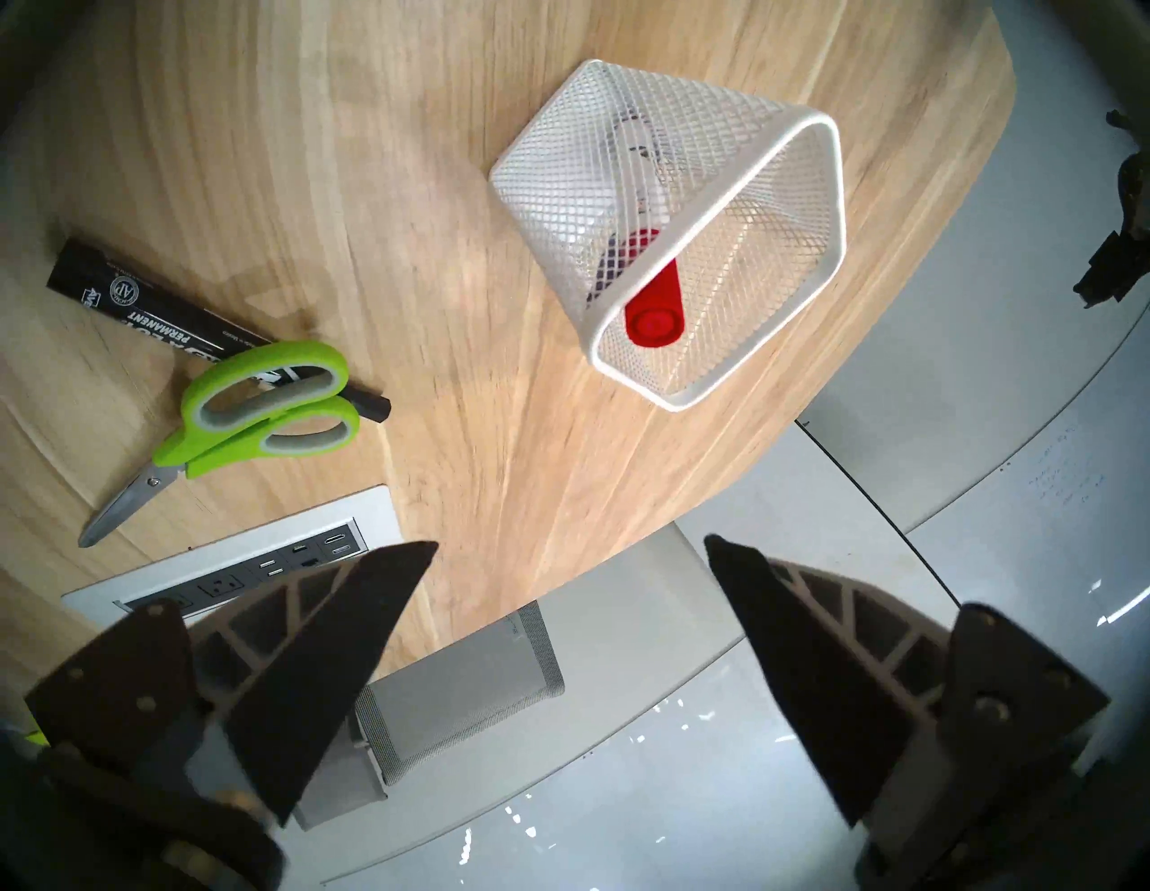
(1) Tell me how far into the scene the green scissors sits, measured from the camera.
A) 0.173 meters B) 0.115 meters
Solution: A)
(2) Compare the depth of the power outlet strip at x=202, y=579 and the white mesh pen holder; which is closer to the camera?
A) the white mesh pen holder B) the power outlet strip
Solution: A)
